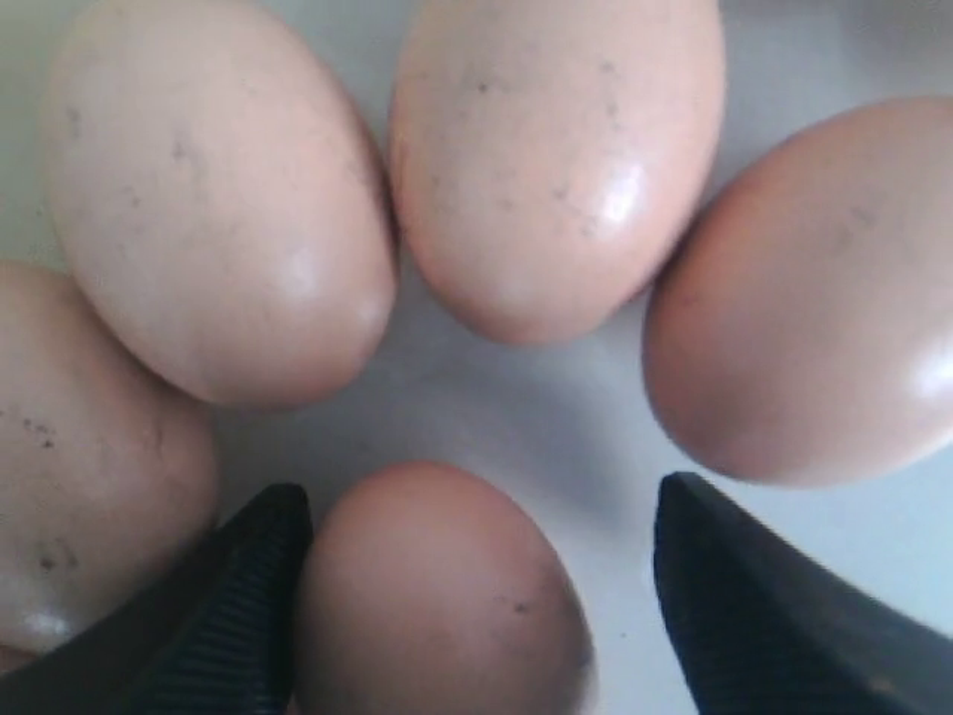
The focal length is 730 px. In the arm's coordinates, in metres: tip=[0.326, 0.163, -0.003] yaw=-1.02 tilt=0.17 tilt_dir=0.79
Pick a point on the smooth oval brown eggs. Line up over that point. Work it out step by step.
Smooth oval brown eggs: pixel (440, 598)
Going straight down, the gripper lands at: (483, 534)
Gap right in the picture ≈ -0.005 m
Gap up in the picture ≈ 0.008 m, ignoring height (the point only appears below the landing spot because of the viewpoint)
Picture right, in the arm's axes = (cos(yaw), sin(yaw)) = (cos(-1.02), sin(-1.02)) = (0.523, -0.852)
Picture up, in the arm's axes = (-sin(yaw), cos(yaw)) = (0.852, 0.523)
Move = gap right * picture right + gap up * picture up = -0.005 * (0.523, -0.852) + 0.008 * (0.852, 0.523) = (0.004, 0.008) m
New position = tip + move = (0.326, 0.163) + (0.004, 0.008) = (0.330, 0.171) m
Length of the move = sqrt(0.004^2 + 0.008^2) = 0.009 m
Lined up before moving (within 0.02 m)? 0.009 < 0.02, so yes
